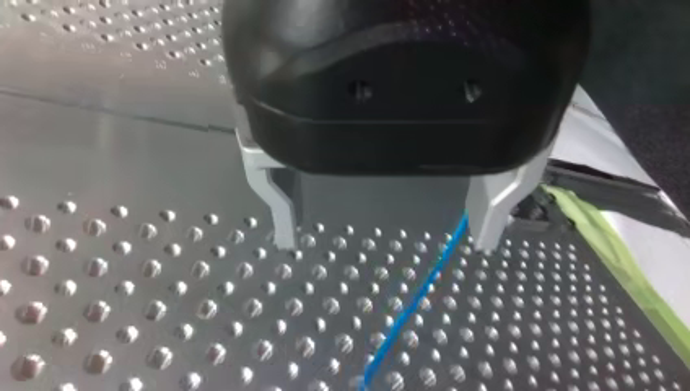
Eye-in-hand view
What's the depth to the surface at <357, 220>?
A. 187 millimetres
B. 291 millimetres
B
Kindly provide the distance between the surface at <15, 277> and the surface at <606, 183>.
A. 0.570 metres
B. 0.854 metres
A
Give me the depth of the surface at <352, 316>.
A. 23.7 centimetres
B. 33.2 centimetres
A
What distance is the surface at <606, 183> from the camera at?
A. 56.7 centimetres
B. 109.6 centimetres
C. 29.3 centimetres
A
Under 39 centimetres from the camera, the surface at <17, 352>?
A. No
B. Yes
B
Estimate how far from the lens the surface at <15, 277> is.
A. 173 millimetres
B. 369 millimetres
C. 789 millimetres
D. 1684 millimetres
A
